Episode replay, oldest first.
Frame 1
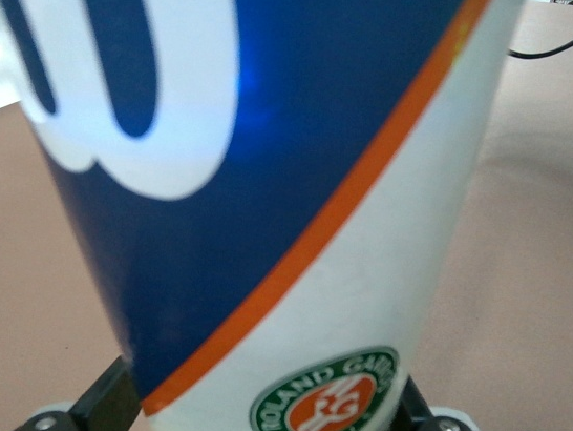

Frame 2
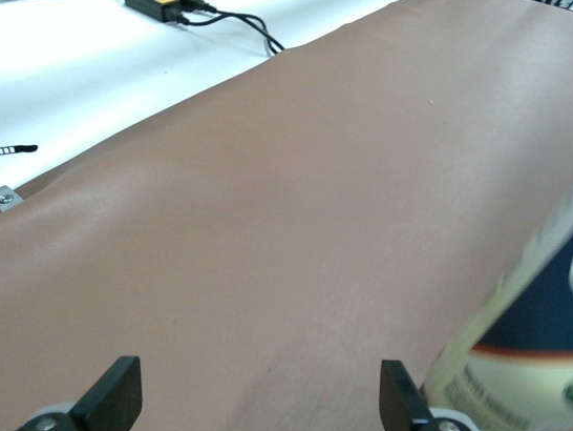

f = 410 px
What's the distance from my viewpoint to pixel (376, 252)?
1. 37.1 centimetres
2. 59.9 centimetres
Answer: 1. 37.1 centimetres
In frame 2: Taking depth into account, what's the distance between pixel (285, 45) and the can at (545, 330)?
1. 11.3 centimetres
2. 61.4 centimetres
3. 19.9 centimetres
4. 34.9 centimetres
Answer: 2. 61.4 centimetres
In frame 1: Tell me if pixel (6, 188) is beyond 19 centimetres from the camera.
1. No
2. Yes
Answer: 2. Yes
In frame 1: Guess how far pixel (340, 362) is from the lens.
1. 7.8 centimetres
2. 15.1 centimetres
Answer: 1. 7.8 centimetres
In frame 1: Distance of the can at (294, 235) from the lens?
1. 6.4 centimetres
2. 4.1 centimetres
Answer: 1. 6.4 centimetres
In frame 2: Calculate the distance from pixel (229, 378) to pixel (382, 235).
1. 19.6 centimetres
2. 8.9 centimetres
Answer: 1. 19.6 centimetres
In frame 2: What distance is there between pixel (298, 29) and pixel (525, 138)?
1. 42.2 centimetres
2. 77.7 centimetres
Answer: 1. 42.2 centimetres
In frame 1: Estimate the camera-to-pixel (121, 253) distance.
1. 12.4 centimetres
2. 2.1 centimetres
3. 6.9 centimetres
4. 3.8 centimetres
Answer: 3. 6.9 centimetres
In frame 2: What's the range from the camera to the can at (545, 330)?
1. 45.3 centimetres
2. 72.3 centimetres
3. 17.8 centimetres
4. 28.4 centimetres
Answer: 3. 17.8 centimetres
